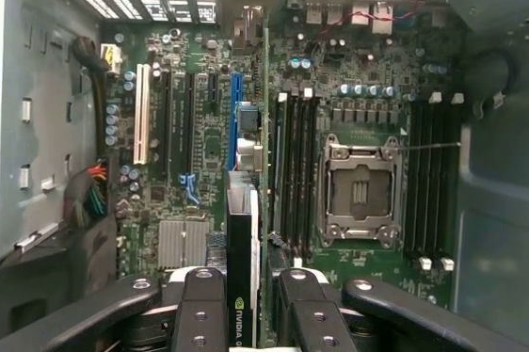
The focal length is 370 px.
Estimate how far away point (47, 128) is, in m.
0.237
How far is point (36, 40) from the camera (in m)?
0.217
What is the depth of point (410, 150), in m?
0.333
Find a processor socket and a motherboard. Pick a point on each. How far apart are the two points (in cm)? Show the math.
Processor socket: at (360, 177), depth ~ 33.3 cm
Motherboard: at (364, 103), depth ~ 33.3 cm
Offset in the image plane ~ 6.7 cm
Depth offset = 33.3 - 33.3 = 0.0 cm
Straight-line distance = sqrt(offset in the image plane**2 + depth offset**2) = sqrt(6.7**2 + 0.0**2) = 6.7 cm
